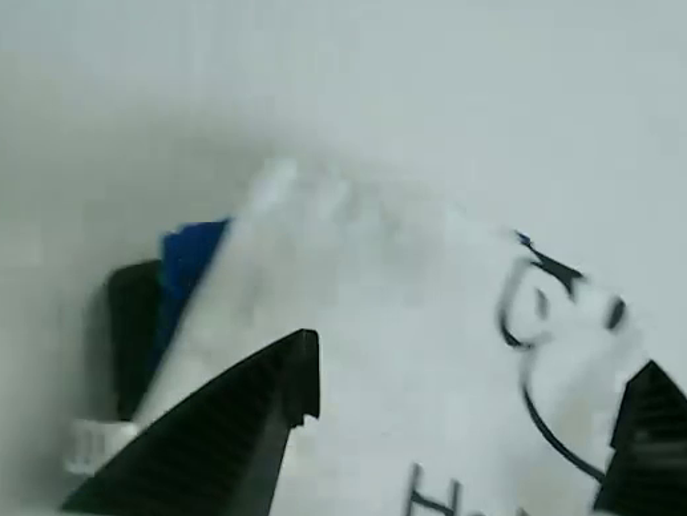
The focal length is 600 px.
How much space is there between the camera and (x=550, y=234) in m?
0.286

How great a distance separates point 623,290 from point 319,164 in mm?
161

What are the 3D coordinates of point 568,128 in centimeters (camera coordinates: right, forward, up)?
(11.0, 29.4, 6.3)

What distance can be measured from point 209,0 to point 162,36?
0.026m

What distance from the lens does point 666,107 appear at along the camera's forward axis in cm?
30.9

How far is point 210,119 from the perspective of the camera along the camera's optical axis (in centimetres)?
25.5

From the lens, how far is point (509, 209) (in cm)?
28.2

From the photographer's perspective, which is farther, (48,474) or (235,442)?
(48,474)

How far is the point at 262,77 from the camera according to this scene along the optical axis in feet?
0.859

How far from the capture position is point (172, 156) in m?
0.249

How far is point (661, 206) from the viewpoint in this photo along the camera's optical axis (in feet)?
0.991

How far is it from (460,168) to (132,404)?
173 mm

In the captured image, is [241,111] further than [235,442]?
Yes

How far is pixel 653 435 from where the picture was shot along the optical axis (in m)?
0.097

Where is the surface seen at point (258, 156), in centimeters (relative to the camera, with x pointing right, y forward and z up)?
(-3.6, 25.8, 4.4)

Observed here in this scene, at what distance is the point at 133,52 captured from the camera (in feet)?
0.821

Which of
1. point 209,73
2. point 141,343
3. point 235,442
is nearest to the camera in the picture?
point 235,442

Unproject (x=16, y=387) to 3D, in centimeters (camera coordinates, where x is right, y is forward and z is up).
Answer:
(-12.3, 22.7, -4.9)

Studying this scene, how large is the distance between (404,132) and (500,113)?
0.050 metres

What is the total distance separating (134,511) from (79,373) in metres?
0.169

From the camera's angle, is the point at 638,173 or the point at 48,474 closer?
the point at 48,474

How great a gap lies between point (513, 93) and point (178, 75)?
15.5 centimetres

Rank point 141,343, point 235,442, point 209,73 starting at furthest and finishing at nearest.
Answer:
point 209,73, point 141,343, point 235,442
